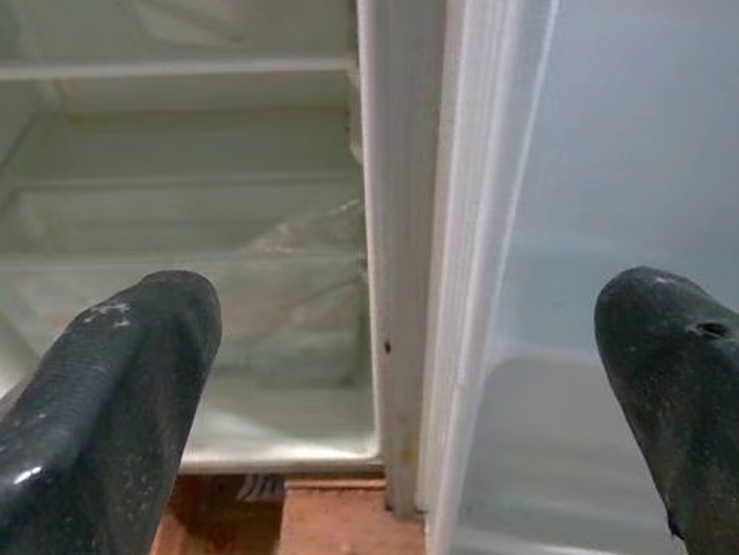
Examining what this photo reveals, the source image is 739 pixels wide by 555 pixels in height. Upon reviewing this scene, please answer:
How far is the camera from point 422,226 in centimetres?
36.5

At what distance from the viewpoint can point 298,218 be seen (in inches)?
20.63

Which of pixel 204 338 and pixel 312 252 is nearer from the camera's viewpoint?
pixel 204 338

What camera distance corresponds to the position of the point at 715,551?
72 millimetres

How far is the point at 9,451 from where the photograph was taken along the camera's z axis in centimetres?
5.6

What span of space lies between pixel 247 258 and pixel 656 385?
0.476 metres

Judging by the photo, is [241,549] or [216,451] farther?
[241,549]

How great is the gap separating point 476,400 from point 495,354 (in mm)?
40

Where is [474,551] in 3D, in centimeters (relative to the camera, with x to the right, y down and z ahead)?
(7.6, 19.9, 45.1)

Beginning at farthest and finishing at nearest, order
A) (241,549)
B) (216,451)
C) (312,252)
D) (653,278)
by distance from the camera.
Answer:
(241,549), (216,451), (312,252), (653,278)

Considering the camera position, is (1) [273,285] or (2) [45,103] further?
(2) [45,103]

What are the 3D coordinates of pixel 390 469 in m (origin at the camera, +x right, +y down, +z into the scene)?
(0.019, 0.179, 0.580)

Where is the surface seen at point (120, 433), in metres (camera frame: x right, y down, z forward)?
(-0.026, 0.016, 0.065)

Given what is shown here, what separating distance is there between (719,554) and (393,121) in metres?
0.277

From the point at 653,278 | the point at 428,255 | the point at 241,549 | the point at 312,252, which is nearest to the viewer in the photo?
the point at 653,278

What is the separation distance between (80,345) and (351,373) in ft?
2.008

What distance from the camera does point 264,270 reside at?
1.804 ft

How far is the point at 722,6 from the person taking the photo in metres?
0.173

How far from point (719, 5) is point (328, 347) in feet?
1.683

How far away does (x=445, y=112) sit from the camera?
0.954 ft

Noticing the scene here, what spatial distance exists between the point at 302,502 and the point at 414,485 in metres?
0.150

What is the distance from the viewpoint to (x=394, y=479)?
58.4 cm

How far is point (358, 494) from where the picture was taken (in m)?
0.661
